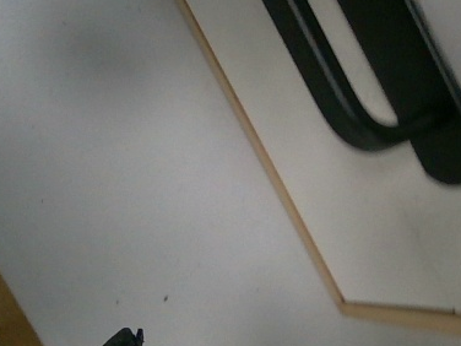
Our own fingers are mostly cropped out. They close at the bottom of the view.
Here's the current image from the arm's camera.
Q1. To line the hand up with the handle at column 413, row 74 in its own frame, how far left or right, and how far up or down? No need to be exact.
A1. Move the gripper 4cm to the right and 3cm up.

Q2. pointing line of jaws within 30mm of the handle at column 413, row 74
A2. No

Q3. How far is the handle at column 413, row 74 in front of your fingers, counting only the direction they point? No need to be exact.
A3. About 8cm along the axis.

